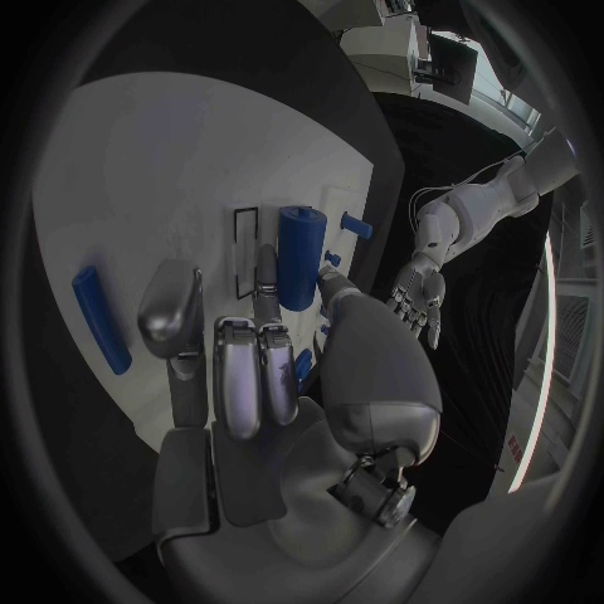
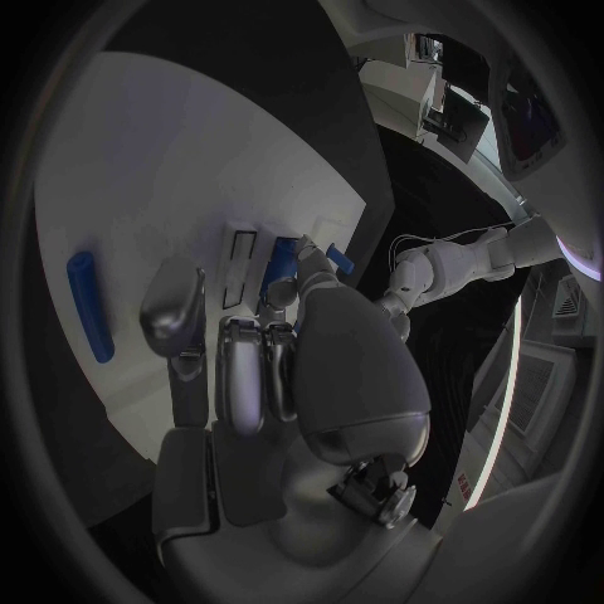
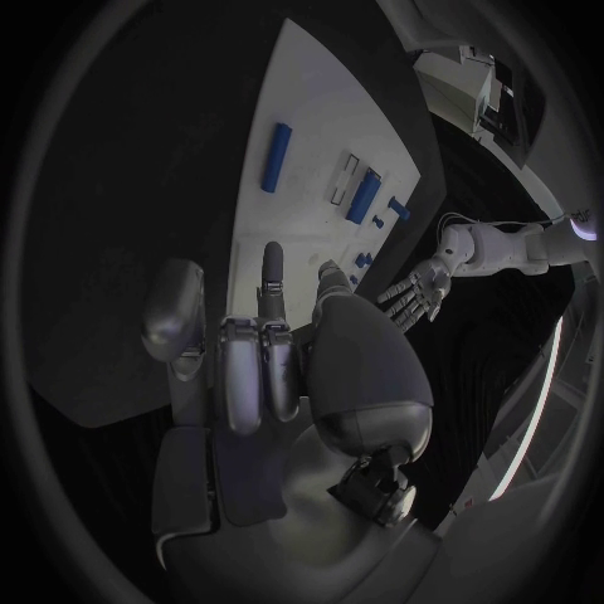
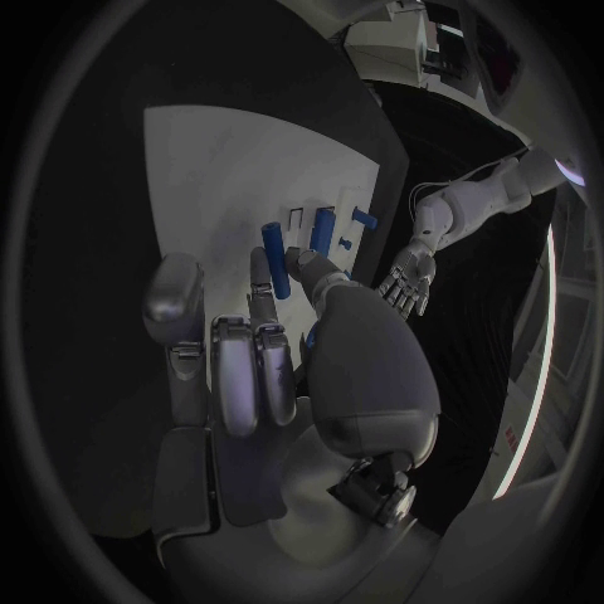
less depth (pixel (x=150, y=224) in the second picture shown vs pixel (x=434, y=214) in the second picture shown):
pixel (x=150, y=224) in the second picture shown
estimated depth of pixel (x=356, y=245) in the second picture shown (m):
0.387
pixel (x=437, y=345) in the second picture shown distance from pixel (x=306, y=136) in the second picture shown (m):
1.240
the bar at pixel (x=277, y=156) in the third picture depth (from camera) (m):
0.121
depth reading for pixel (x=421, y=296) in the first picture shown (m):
0.276
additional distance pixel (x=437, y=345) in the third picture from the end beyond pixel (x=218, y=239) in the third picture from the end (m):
0.776
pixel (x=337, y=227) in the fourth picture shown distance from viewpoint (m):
0.257
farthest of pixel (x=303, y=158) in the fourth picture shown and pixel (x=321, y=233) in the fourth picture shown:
pixel (x=321, y=233) in the fourth picture shown
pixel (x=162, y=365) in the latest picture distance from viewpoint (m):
0.127
